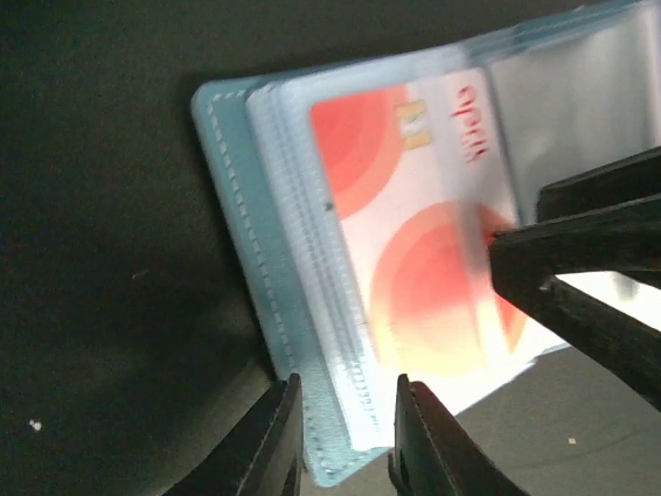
1. From the spot at column 286, row 397, how far is the spot at column 394, row 120?
[1] 5 cm [2] 11 cm [3] 7 cm [4] 16 cm
[3] 7 cm
2. camera to the spot at column 103, row 229 distance pls
[1] 6 cm [2] 17 cm [3] 10 cm
[3] 10 cm
3. What is the depth value of the spot at column 394, row 120?
[1] 19 cm [2] 33 cm [3] 7 cm [4] 11 cm
[4] 11 cm
4. Can you measure the spot at column 103, row 229 to the spot at column 325, row 251?
[1] 5 cm [2] 9 cm
[1] 5 cm
5. What's the depth of the spot at column 270, row 240 in this frame?
[1] 11 cm [2] 5 cm
[1] 11 cm
